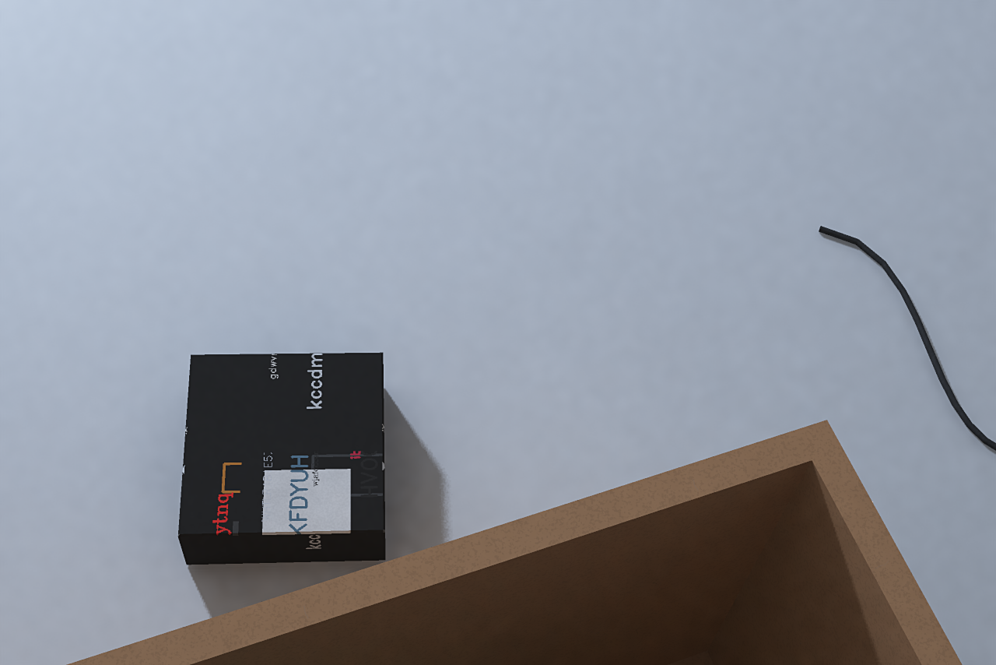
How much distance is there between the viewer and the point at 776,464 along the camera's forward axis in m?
0.43

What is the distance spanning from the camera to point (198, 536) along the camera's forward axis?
55.7 centimetres

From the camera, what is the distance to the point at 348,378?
597mm

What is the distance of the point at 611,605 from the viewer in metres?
0.48

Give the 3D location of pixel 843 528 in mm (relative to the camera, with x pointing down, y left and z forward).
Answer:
(57, -101, 422)

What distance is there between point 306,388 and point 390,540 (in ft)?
0.23

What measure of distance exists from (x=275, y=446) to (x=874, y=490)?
0.835 feet

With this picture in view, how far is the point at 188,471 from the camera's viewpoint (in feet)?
1.87

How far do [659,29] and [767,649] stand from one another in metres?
0.36

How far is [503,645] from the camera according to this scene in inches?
18.54

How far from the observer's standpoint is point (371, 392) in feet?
1.95

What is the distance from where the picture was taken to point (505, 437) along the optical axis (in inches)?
24.40

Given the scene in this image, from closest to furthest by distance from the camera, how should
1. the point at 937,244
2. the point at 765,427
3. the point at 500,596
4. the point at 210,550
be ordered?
the point at 500,596 < the point at 210,550 < the point at 765,427 < the point at 937,244

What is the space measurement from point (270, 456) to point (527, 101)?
24.4 centimetres

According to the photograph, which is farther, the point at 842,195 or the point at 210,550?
the point at 842,195

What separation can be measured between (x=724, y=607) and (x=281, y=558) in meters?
0.18

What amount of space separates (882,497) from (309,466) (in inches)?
9.59

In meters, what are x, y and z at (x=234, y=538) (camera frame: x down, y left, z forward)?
(0.080, 0.102, 0.560)

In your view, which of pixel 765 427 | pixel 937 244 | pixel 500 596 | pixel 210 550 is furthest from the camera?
pixel 937 244

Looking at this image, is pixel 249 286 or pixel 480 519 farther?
pixel 249 286

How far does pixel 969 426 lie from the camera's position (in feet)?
2.08

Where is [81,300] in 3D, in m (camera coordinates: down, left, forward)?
(-0.014, 0.186, 0.642)
